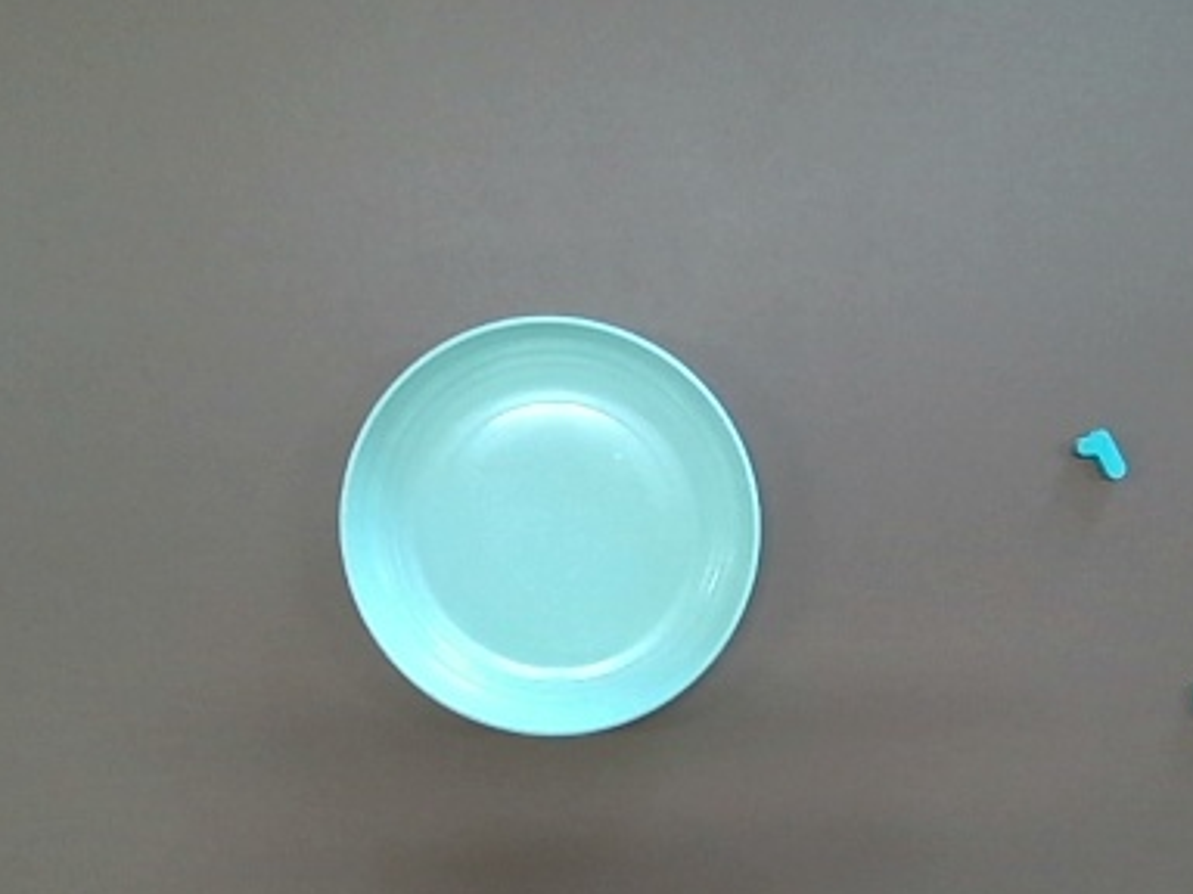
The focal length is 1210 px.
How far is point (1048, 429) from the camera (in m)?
0.58
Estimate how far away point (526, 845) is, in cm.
61.8
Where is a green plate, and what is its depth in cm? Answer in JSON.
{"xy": [548, 523], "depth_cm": 58.6}
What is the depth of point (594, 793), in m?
0.61
